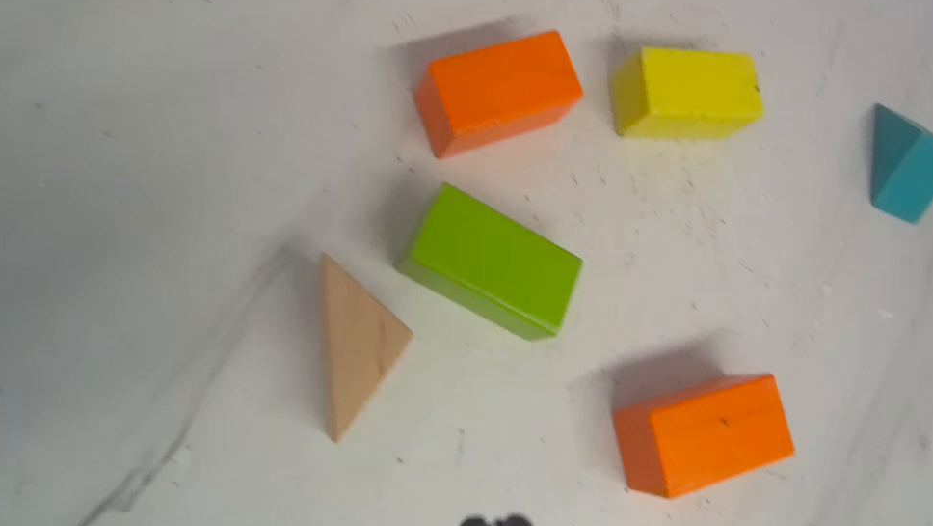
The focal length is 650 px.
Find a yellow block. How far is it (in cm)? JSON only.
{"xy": [679, 93], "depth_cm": 28.3}
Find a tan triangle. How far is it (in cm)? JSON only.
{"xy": [364, 334], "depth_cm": 21.5}
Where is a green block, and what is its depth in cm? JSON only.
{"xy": [480, 258], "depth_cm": 23.4}
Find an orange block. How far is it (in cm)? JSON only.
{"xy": [493, 93], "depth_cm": 25.3}
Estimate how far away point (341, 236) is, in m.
0.25
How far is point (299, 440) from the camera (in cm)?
22.7
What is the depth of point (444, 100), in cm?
24.6
